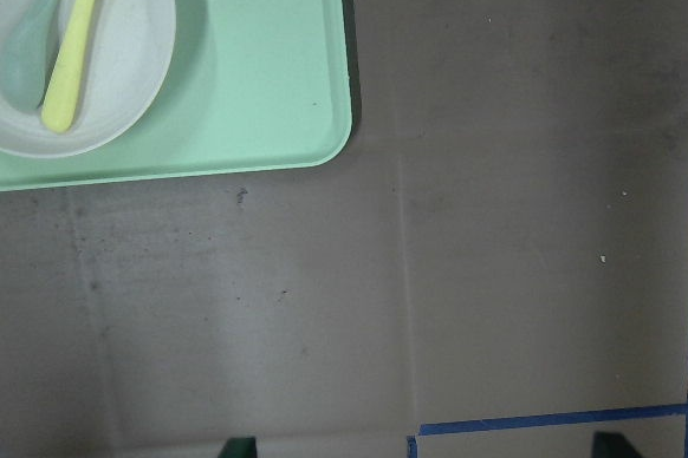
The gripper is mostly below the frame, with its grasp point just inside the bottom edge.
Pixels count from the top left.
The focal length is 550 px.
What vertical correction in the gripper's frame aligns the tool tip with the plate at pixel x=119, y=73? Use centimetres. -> up: 15.9 centimetres
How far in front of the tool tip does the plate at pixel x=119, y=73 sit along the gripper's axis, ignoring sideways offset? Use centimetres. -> 25.9 centimetres
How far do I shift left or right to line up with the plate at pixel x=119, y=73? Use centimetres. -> left: 20.3 centimetres
